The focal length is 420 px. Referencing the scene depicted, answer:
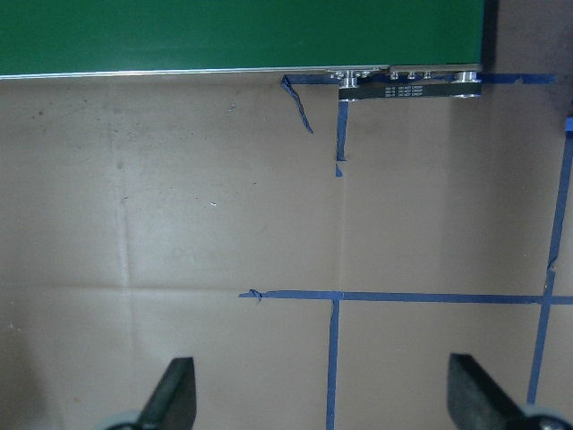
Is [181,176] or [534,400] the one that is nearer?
[181,176]

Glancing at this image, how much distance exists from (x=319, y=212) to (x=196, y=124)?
0.541 feet

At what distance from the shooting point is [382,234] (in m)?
0.47

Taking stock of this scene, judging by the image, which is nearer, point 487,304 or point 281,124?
point 281,124

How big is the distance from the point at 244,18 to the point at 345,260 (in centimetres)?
27.0

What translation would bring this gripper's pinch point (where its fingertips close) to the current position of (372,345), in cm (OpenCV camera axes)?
(8.8, 9.7, 33.6)

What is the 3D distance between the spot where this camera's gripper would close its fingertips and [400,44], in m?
0.30

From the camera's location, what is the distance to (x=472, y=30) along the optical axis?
354 millimetres

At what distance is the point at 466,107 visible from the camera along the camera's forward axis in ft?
1.43

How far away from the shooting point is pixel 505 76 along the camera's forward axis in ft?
1.40

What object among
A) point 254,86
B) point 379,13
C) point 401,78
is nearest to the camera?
point 379,13

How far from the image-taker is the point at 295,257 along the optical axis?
1.570ft

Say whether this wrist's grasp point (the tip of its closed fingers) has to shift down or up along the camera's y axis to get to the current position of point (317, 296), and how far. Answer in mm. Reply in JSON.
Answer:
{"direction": "down", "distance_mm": 38}

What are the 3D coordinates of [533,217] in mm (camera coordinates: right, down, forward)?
(268, 2, 455)

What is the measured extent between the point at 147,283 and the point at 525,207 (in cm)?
43.7

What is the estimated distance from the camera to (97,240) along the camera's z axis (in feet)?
1.59

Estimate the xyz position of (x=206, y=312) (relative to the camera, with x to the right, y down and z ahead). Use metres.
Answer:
(-0.098, 0.116, 0.498)

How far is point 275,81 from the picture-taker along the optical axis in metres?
0.44

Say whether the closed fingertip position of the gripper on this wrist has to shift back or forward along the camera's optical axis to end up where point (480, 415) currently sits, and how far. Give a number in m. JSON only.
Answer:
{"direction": "back", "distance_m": 0.040}

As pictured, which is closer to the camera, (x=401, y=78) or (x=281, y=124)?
(x=401, y=78)

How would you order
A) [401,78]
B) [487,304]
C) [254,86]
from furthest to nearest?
[487,304] > [254,86] > [401,78]

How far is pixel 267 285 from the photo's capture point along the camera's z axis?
48.7cm

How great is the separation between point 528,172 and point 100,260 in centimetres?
49.0

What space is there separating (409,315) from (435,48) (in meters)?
0.29

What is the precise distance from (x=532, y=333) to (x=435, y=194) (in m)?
0.20

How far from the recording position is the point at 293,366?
0.51m

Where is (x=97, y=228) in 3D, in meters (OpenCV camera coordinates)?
(-0.221, 0.016, 0.482)
